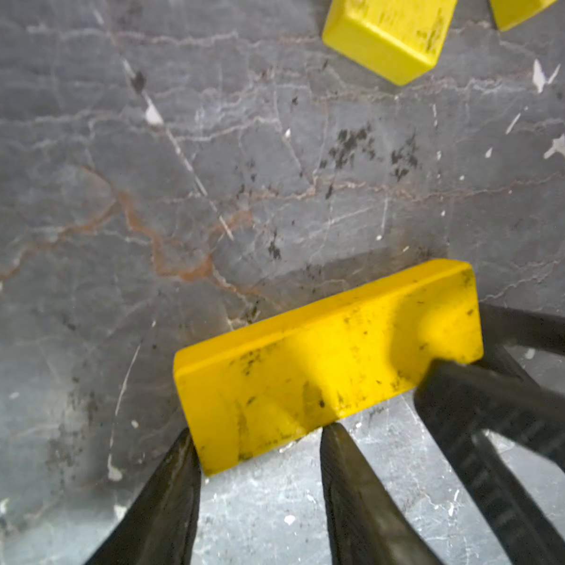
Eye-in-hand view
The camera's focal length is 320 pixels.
sideways and vertical correction to aim the gripper at the yellow building block located at [388, 34] (cm)? No need to be exact. Just the number. Count right and up as positive.
(3, 10)
Along the direction of approach, how far does the yellow building block located at [388, 34] lie ahead of the tips (cm)? No need to be exact. Just the number.
3
